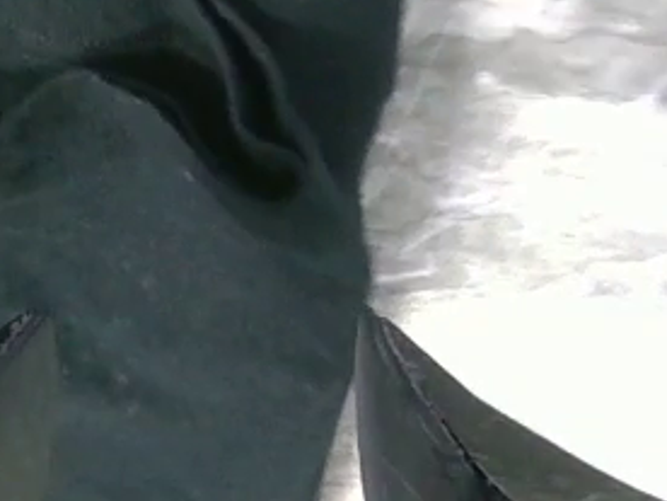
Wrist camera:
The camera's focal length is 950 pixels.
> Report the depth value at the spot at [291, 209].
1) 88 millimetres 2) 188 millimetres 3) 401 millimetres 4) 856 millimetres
2)
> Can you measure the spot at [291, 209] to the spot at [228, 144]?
18 millimetres
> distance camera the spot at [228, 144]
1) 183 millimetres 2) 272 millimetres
1)
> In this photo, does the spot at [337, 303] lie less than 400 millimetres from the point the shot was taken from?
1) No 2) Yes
2)
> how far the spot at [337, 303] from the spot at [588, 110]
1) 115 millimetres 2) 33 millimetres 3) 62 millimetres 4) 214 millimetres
3)
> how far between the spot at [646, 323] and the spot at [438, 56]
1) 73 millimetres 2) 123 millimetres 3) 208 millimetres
1)
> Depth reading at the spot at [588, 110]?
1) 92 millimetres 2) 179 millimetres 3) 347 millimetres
2)
